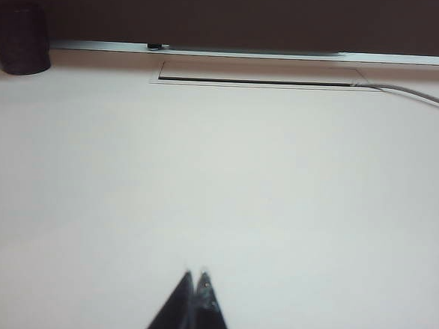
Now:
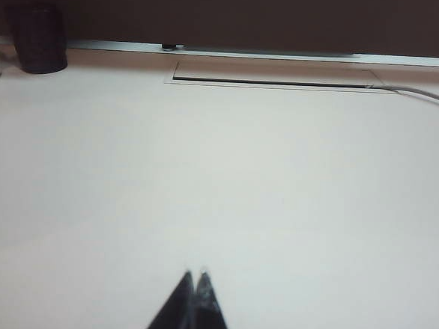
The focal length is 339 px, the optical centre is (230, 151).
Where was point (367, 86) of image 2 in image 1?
[352, 84]
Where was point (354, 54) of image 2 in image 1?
[339, 53]
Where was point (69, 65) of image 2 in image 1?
[52, 65]
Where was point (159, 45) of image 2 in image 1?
[145, 45]
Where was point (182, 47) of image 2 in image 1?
[168, 47]
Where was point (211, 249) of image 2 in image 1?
[203, 249]
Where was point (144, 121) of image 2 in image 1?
[131, 122]
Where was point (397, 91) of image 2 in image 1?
[383, 89]
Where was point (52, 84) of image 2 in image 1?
[35, 85]
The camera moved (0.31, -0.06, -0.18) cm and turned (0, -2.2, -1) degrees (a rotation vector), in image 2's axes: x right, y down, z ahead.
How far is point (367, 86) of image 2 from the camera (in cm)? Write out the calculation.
In image 1: (352, 84)
Lens distortion: small
Corrected for the turn = (352, 84) rotated by (0, 2.2, 1) degrees = (368, 85)
Disparity in x = 368 - 367 = 1 px, too small to triangulate
Depth by eye ≈ 60.8 cm
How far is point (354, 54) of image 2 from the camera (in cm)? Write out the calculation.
In image 1: (339, 53)
Lens distortion: small
Corrected for the turn = (339, 53) rotated by (0, 2.2, 1) degrees = (355, 54)
Disparity in x = 355 - 354 = 1 px, too small to triangulate
Depth by eye ≈ 71.4 cm
